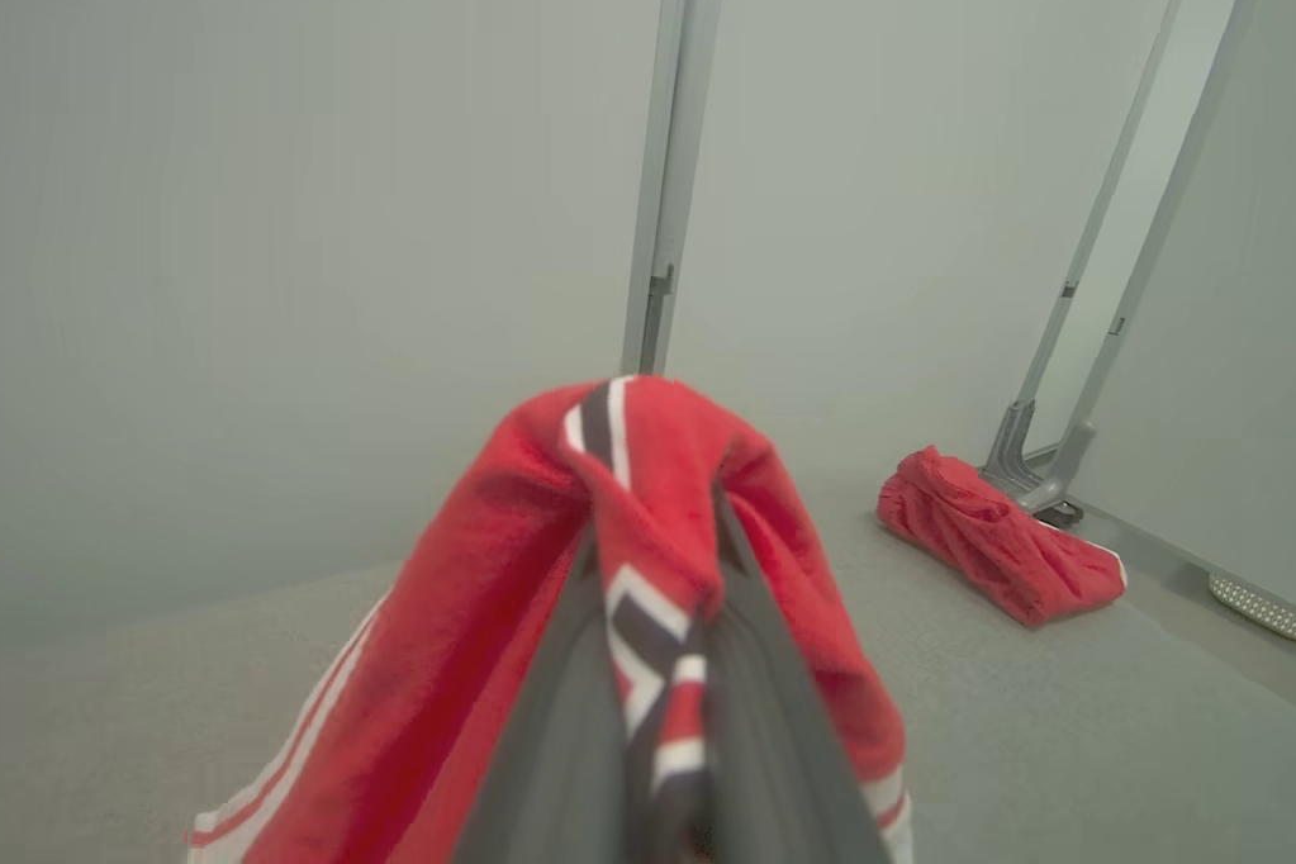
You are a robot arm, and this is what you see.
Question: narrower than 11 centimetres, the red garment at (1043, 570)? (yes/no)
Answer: Yes.

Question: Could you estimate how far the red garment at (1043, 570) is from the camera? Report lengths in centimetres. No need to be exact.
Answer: The camera is 41 centimetres from the red garment at (1043, 570).

